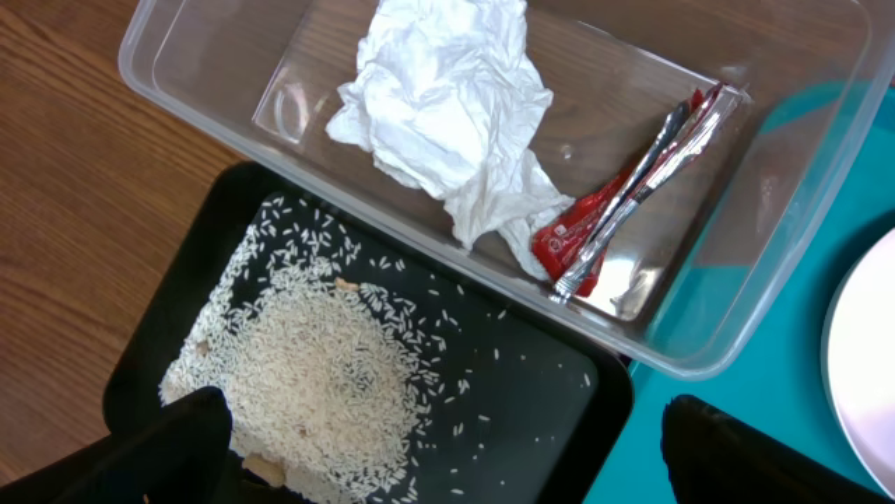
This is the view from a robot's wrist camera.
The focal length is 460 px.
side offset from the fingertips to the black tray at (529,392):
right 2.0 inches
the white plate at (859,342) ahead of fingertips along the gripper's axis:
5.1 inches
the white plate at (859,342) left/right from fingers:
right 8.8 inches
